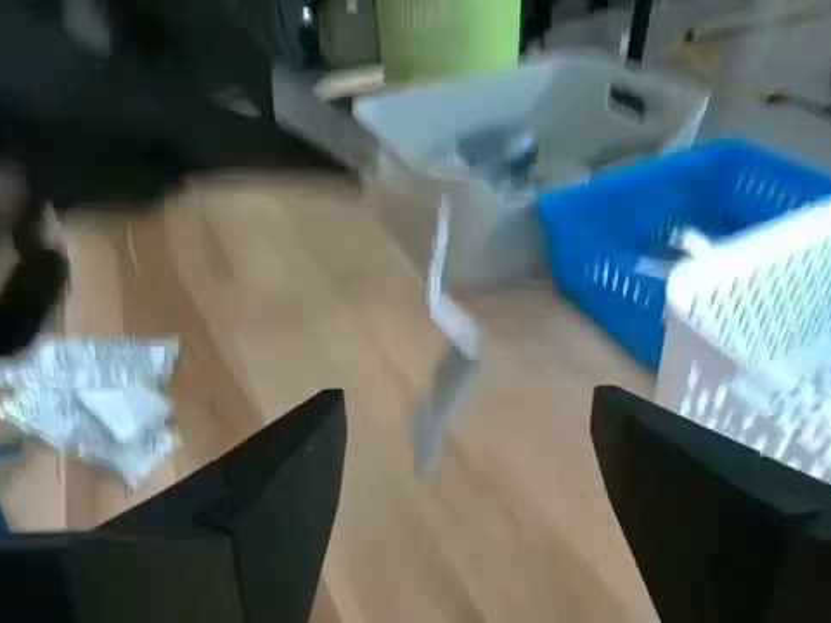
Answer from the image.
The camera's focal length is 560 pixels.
For the fingers to point right at the green basket near x=445, y=37, the wrist-cam view says move up.
For the arm to point straight at the white bin near x=546, y=97, its up/down shift in the gripper's own frame is 2.3 inches up.
Relative to the camera, the white basket near x=816, y=362 sits at a depth of 10.7 inches.
For the fingertips to be even with the white bin near x=546, y=97, the arm must advance 14.5 inches.
Aligning the TCP with the white bin near x=546, y=97 requires a shift to the right.
The white basket near x=816, y=362 is positioned to the gripper's right.
